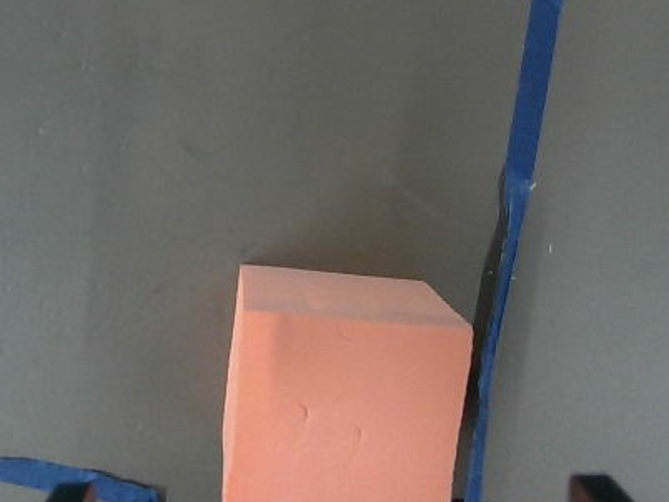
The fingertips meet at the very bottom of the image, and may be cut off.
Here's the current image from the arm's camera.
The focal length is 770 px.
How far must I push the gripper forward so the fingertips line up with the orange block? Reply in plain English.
In the pointing direction, the distance still to close between the jaws and the orange block is 4.0 cm.

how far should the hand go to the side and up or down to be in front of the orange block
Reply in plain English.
The sideways and vertical offset from the gripper's axis to the orange block is 0.8 cm to the right and 1.6 cm up.

